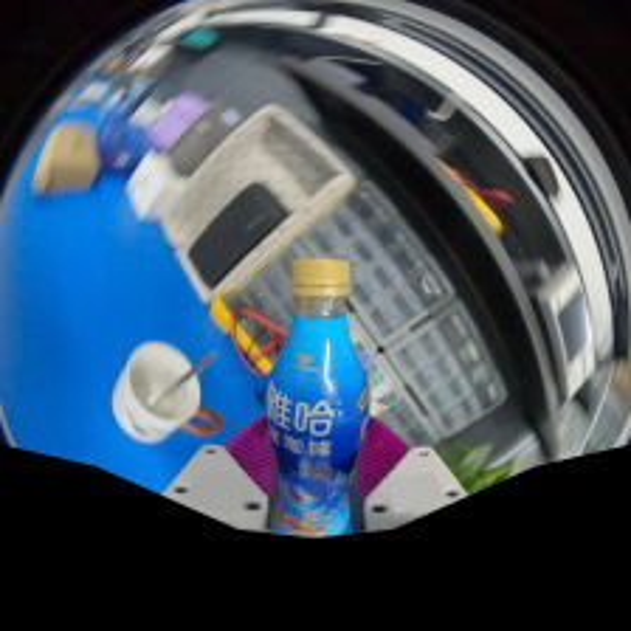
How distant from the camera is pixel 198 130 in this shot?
1.317 ft

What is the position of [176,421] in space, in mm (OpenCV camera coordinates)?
(-124, 94, 175)

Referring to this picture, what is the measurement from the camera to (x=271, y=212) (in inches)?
15.00

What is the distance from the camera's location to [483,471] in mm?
317

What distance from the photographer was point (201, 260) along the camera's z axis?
17.51 inches

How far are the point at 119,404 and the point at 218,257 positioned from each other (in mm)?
327

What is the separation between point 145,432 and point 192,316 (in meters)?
0.253

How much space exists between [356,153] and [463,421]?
0.718m

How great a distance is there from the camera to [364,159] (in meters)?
0.541

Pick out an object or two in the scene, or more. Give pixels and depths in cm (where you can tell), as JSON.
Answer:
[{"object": "blue table", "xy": [71, 311]}, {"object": "white cup", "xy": [150, 392], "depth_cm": 22.9}, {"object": "blue plastic bottle", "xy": [316, 409], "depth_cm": 9.4}]

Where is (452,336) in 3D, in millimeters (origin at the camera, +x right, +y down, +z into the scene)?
(263, 44, 428)

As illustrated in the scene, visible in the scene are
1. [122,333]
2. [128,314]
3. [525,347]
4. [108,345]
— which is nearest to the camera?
[108,345]

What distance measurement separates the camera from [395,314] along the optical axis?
0.452m

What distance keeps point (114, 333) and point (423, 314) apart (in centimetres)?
51.1

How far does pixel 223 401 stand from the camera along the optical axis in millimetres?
345

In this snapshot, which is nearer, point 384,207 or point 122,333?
point 122,333

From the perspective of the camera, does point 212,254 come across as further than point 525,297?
Yes

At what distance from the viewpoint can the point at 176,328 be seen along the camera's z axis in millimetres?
348
